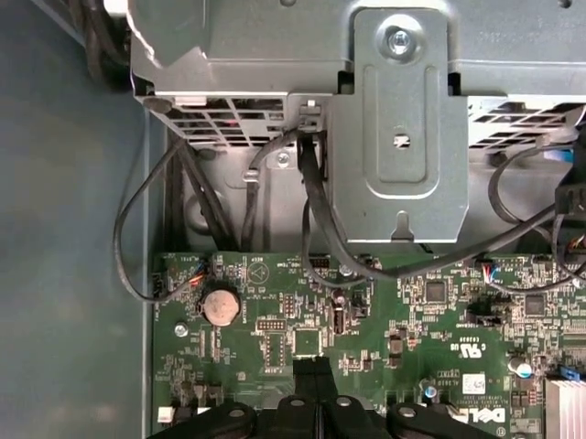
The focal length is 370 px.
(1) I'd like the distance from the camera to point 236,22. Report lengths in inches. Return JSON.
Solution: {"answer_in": 5}
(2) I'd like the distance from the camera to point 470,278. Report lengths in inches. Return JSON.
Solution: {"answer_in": 8}
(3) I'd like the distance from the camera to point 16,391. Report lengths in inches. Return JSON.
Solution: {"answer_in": 4}
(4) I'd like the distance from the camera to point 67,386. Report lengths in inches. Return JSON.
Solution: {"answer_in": 5}
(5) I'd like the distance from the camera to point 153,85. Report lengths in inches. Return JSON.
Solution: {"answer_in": 5}
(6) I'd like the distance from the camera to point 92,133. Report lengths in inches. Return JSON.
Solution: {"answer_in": 6}
